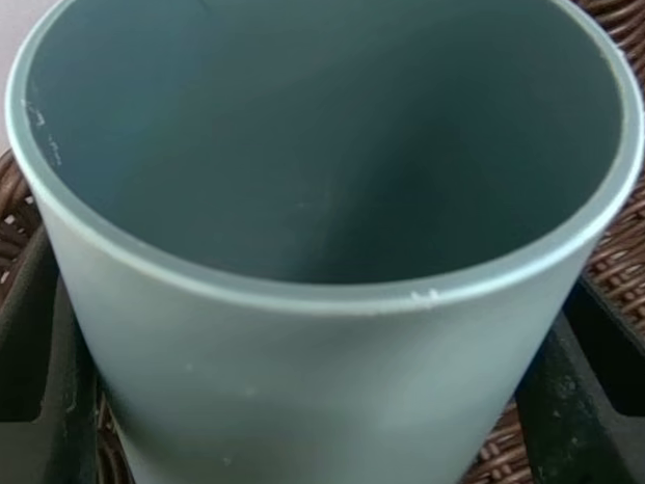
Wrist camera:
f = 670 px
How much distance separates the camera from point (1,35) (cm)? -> 13.5 centimetres
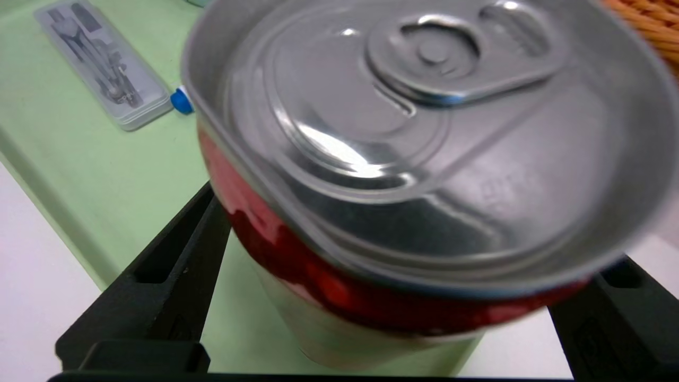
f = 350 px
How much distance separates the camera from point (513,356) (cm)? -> 16.2 centimetres
